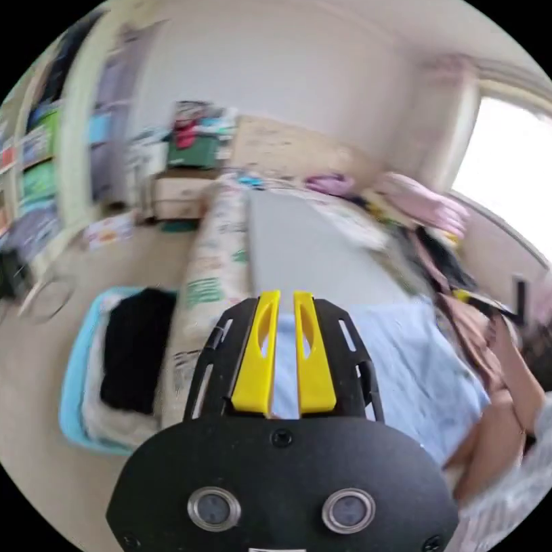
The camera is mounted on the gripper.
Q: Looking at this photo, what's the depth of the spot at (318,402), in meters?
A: 0.06m.
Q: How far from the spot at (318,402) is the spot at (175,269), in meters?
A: 1.45m.
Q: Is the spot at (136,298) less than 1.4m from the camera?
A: Yes.
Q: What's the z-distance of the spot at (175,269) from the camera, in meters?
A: 1.29m.
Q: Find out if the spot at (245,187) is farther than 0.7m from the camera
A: Yes.
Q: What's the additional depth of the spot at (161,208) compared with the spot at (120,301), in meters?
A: 0.97m.
